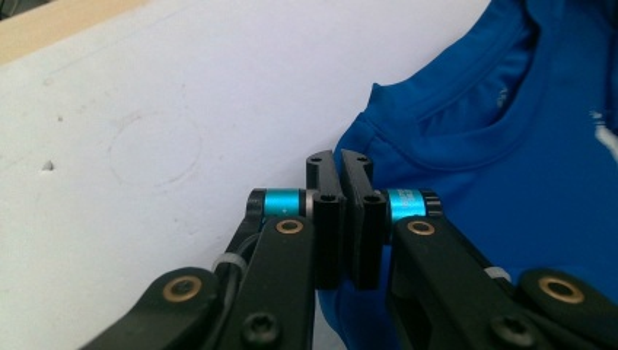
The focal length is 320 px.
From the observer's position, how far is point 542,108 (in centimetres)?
19.3

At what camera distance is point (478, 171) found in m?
0.174

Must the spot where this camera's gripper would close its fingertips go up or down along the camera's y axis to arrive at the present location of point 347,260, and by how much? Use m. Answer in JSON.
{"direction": "down", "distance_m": 0.023}

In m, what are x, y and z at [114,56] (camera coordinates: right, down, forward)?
(-0.131, -0.080, 0.211)

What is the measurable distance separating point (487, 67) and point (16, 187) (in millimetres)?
269

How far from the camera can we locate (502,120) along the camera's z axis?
0.592 ft

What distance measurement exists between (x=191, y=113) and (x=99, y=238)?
3.30 inches

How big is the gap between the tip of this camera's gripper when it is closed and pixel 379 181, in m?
0.060

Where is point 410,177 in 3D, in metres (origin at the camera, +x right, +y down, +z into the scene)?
(0.054, 0.001, 0.168)

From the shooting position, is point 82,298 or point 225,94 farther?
point 225,94

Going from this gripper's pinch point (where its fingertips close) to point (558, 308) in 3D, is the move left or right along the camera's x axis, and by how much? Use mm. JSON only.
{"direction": "right", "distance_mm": 32}

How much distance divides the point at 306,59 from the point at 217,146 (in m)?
0.090

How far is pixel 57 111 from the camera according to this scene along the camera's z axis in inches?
7.32

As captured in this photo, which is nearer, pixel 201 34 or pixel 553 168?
pixel 553 168

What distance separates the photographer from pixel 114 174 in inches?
6.59

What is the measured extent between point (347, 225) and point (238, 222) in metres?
0.081

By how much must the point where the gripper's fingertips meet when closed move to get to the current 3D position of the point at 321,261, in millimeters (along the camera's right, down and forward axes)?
(-6, 22, -23)

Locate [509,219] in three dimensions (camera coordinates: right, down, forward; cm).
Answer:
(10.4, 2.3, 16.4)

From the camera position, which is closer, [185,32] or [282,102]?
[282,102]

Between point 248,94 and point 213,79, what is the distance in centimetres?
2.6

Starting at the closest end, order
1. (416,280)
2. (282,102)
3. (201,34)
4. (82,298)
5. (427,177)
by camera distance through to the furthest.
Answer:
1. (416,280)
2. (82,298)
3. (427,177)
4. (282,102)
5. (201,34)

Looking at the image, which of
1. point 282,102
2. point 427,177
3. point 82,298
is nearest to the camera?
point 82,298

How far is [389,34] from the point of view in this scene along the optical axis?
9.25 inches

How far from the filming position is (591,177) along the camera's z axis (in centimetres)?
17.6

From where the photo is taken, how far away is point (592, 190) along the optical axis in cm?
17.3

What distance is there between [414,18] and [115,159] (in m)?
0.232

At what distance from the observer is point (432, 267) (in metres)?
0.061
